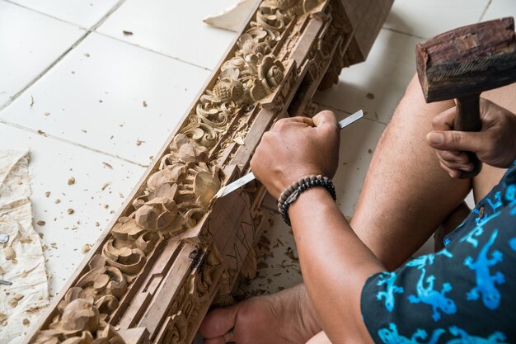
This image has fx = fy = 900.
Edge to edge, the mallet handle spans 1.3 inches.
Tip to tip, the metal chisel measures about 9.1 inches.
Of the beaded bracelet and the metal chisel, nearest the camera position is the beaded bracelet.
